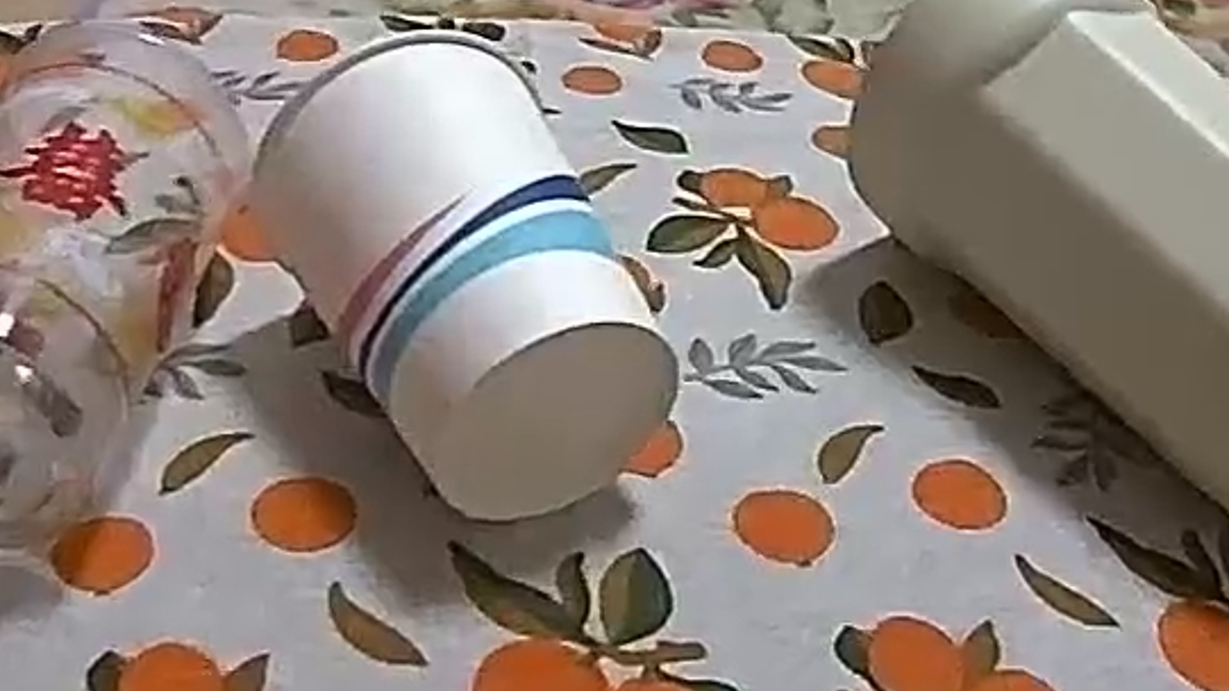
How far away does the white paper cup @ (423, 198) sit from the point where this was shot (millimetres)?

258

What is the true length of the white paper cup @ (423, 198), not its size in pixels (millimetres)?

103

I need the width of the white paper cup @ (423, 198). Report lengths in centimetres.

5.4

